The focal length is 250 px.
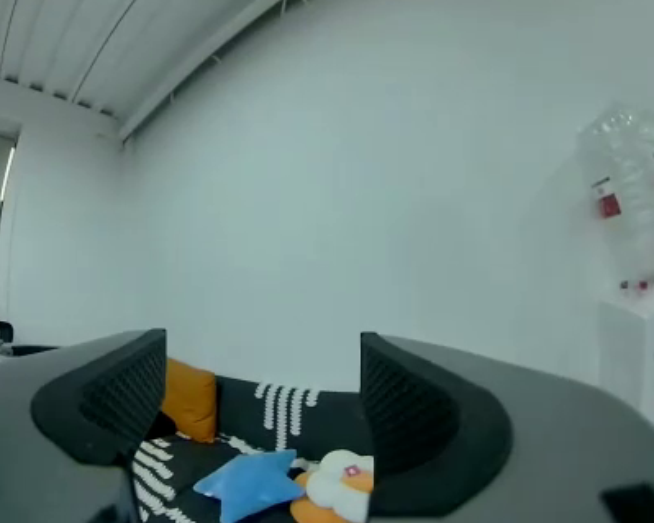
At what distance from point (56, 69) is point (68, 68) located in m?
0.10

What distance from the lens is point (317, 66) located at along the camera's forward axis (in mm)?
1014

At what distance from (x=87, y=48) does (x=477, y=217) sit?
2.43 m

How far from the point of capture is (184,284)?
4.396ft

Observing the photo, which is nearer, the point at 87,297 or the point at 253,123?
the point at 253,123

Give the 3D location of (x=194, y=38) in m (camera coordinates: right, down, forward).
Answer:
(-0.826, -1.527, 1.102)

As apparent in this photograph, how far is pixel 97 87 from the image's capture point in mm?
1099

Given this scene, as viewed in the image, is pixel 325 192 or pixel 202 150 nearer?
pixel 325 192

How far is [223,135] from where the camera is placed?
1240 mm

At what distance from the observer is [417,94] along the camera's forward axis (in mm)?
860

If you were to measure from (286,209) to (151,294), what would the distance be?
1.21 m

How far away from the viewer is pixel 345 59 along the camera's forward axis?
37.85 inches

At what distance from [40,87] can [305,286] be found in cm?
253.9

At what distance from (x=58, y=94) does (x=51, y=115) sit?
0.702ft

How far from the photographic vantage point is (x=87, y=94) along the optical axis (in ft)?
3.63

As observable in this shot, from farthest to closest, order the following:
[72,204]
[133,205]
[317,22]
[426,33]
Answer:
[133,205], [72,204], [317,22], [426,33]

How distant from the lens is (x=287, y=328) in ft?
3.55

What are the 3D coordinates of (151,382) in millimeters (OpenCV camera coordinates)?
(-58, 46, 71)

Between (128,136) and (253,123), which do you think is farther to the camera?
(128,136)

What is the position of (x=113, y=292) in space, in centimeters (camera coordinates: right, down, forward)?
(-165.9, 32.6, 152.7)

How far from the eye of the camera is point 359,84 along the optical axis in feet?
3.10

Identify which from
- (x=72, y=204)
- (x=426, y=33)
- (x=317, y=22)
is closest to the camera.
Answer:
(x=426, y=33)

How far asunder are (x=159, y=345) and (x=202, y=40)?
6.654 ft
